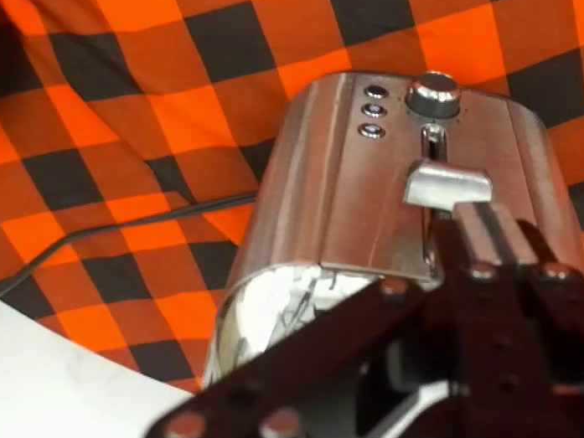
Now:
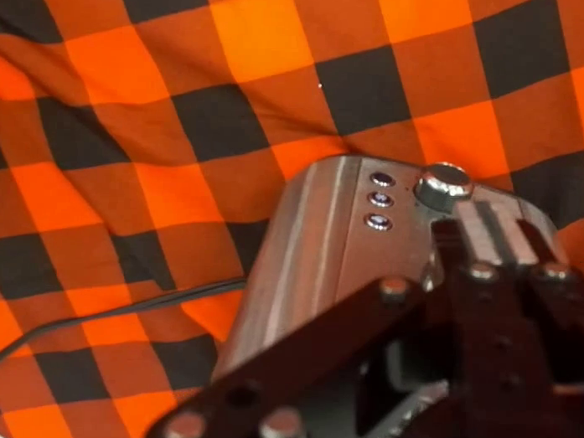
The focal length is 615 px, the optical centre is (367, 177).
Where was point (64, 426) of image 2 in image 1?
[113, 323]
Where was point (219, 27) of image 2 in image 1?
out of view
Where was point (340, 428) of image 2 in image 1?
on the gripper
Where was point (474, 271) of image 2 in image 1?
on the gripper
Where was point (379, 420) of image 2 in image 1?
on the gripper
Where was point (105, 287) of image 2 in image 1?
[140, 196]
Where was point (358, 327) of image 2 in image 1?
on the gripper
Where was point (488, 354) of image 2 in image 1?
on the gripper
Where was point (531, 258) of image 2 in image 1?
on the gripper
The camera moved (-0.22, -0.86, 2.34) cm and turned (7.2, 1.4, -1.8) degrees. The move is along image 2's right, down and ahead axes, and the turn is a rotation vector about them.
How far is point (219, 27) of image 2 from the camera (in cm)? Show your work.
Match in image 1: out of view, so can't triangulate
Depth by eye ≈ 30.5 cm
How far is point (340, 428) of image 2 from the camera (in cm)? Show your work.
Match in image 1: it moves with the camera, so can't triangulate
Depth by eye ≈ 10.6 cm
